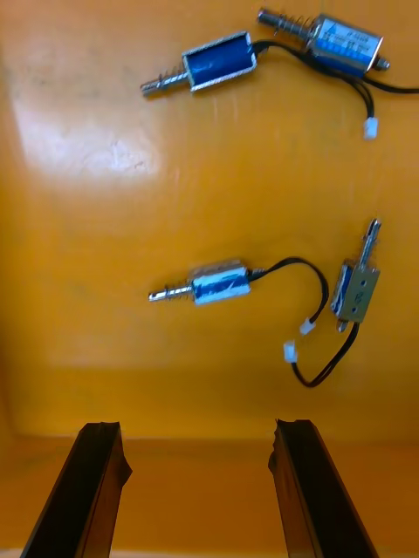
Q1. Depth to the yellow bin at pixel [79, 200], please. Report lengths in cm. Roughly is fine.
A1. 18 centimeters

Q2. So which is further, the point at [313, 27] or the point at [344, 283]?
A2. the point at [344, 283]

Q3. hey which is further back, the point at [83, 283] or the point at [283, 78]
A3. the point at [83, 283]

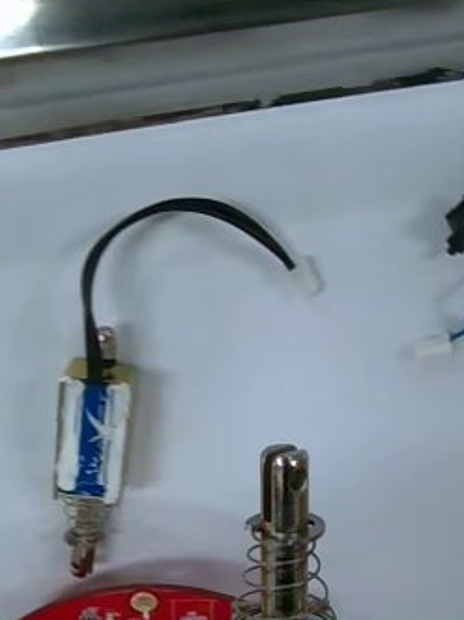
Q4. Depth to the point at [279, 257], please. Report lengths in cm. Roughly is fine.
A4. 16 centimeters

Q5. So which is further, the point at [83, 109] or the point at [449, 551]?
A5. the point at [449, 551]

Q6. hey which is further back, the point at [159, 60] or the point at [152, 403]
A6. the point at [152, 403]

